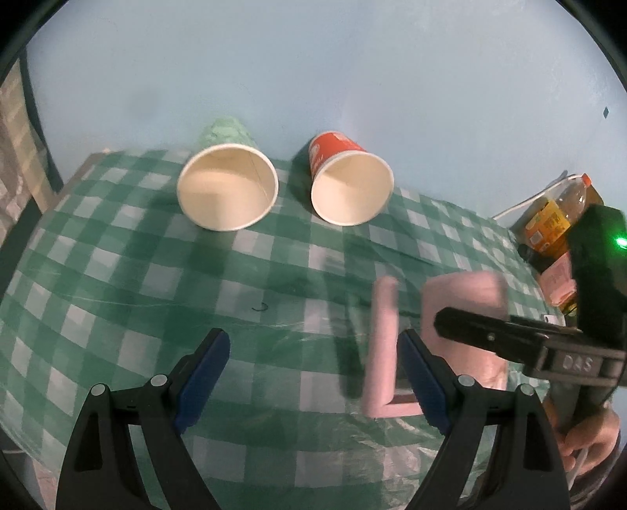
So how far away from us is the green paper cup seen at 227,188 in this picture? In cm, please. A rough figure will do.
22
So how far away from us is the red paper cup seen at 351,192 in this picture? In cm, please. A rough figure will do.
28
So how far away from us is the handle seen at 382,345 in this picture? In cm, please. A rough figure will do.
14
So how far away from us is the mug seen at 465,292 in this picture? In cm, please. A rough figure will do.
13
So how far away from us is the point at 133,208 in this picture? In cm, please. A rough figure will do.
20
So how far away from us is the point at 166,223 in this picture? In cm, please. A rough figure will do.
20
